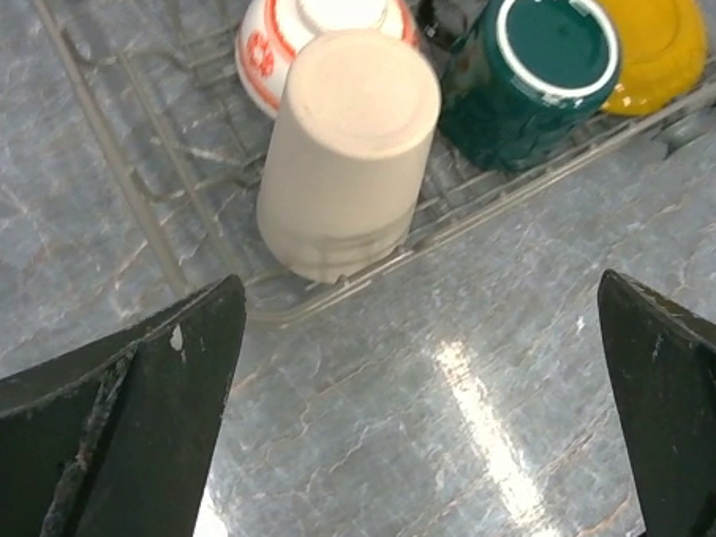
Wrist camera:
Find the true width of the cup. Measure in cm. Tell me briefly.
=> 6.7 cm or so.
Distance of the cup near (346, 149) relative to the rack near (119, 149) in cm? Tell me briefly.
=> Around 17.8 cm, point to point.
